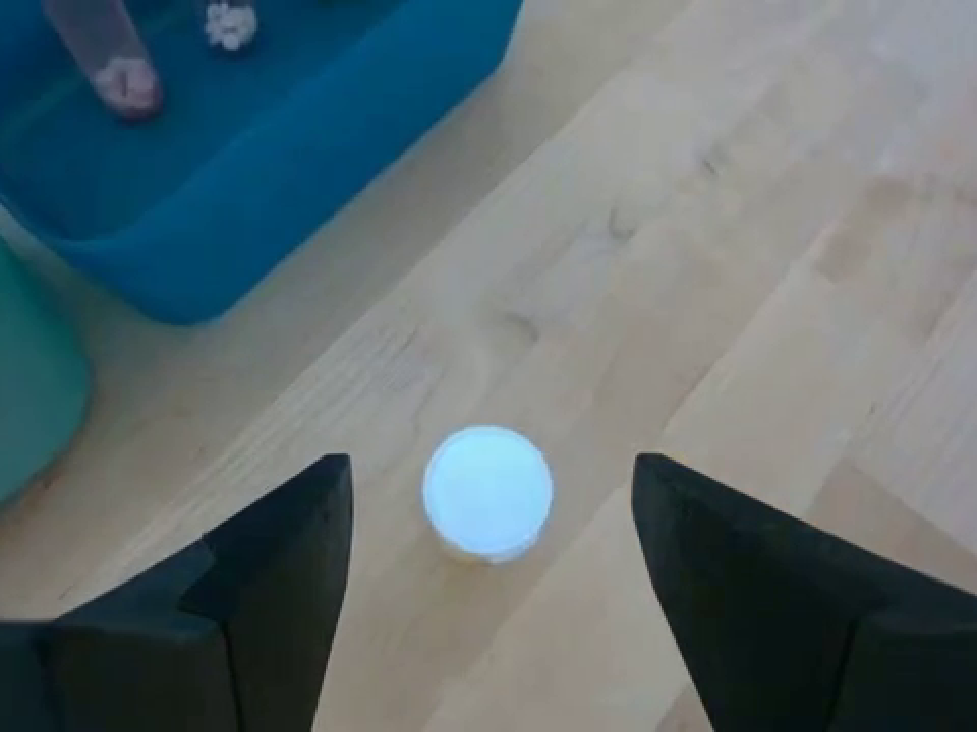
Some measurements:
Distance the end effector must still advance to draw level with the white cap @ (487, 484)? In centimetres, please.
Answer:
2 centimetres
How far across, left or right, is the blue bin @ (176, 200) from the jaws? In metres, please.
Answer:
left by 0.07 metres
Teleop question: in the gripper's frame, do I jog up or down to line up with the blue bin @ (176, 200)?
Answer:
up
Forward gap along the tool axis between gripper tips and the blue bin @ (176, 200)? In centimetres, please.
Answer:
6 centimetres
